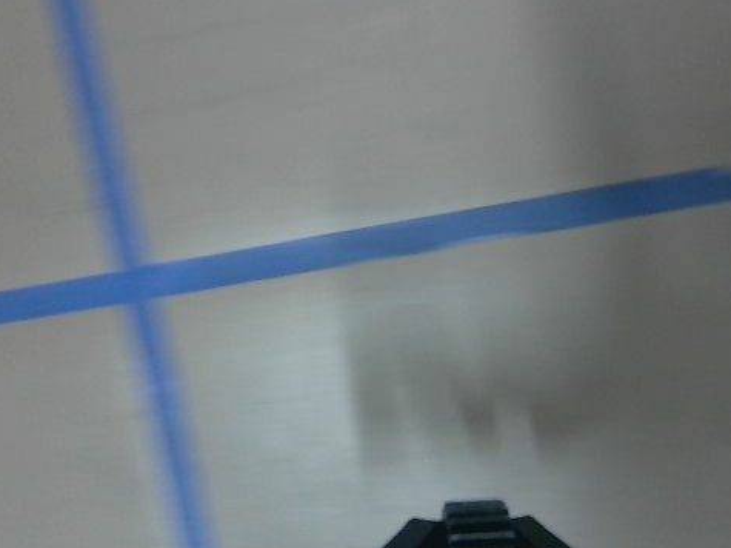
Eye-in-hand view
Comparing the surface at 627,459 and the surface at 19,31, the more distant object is the surface at 19,31.
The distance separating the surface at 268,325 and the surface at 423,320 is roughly 0.05 m.
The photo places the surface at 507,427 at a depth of 0.20 m.
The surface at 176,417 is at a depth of 0.22 m.
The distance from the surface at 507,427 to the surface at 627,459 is 0.03 m.
